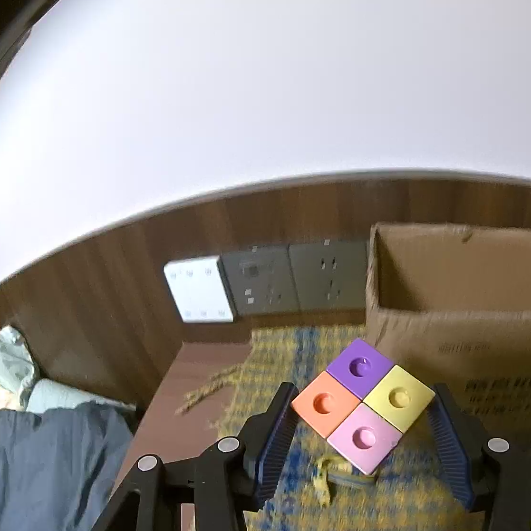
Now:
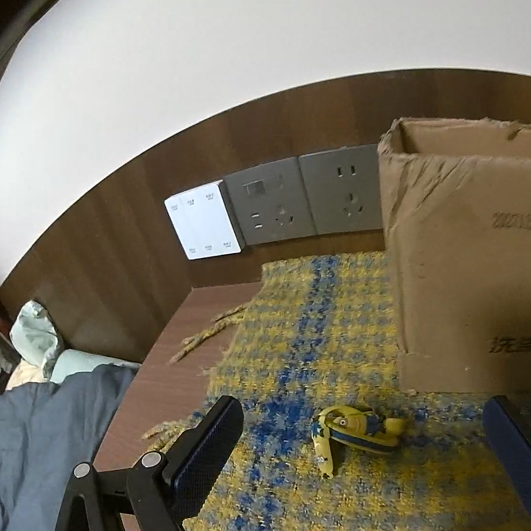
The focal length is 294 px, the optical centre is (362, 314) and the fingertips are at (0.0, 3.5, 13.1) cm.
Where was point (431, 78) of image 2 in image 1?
[405, 186]
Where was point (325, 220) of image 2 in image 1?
[308, 300]
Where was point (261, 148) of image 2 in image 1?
[255, 233]
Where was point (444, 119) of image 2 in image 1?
[413, 224]
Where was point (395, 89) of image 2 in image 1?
[374, 194]
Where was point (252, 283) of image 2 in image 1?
[241, 345]
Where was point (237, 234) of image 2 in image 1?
[231, 305]
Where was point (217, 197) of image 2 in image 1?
[215, 272]
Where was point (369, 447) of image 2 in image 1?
[354, 484]
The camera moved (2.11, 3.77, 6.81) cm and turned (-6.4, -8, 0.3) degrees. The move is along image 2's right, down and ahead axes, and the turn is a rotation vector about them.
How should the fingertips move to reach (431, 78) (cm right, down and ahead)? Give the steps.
In image 1: (405, 186)
Lens distortion: too large to triangulate
Depth by eye ≈ 17.7 cm
Right of the camera ≈ 5.6 cm
Down from the camera ≈ -19.3 cm
Offset = (right, down, depth) - fingertips = (5.6, -19.3, 17.7) - (0.0, 3.5, 13.1) = (5.6, -22.8, 4.6) cm
Is that point where the fingertips would close? no
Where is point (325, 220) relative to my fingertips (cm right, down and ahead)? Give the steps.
In image 1: (308, 300)
Lens distortion: too large to triangulate
Depth by eye ≈ 27.9 cm
Right of the camera ≈ -3.7 cm
Down from the camera ≈ -9.4 cm
Offset = (right, down, depth) - fingertips = (-3.7, -9.4, 27.9) - (0.0, 3.5, 13.1) = (-3.7, -12.9, 14.8) cm
Is that point where the fingertips would close? no
